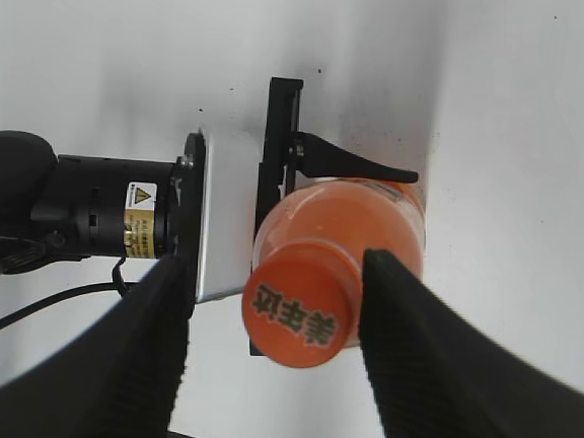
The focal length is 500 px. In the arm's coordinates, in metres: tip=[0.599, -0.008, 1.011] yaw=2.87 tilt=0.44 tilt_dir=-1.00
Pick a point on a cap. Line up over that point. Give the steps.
Cap: pixel (301, 303)
Spot straight below the gripper: (276, 288)
Offset right in the picture: about 0.006 m
Offset up in the picture: about -0.003 m
Picture right, in the arm's axes = (cos(yaw), sin(yaw)) = (cos(2.87), sin(2.87)) = (-0.963, 0.268)
Picture up, in the arm's axes = (-sin(yaw), cos(yaw)) = (-0.268, -0.963)
Move = offset right * picture right + offset up * picture up = 0.006 * (-0.963, 0.268) + (-0.003) * (-0.268, -0.963) = (-0.005, 0.004) m
New position = tip + move = (0.599, -0.008) + (-0.005, 0.004) = (0.594, -0.004) m
Distance to move = sqrt((-0.005)^2 + 0.004^2) = 0.006 m
Lined up before moving (within 0.02 m)? 0.006 < 0.02, so yes
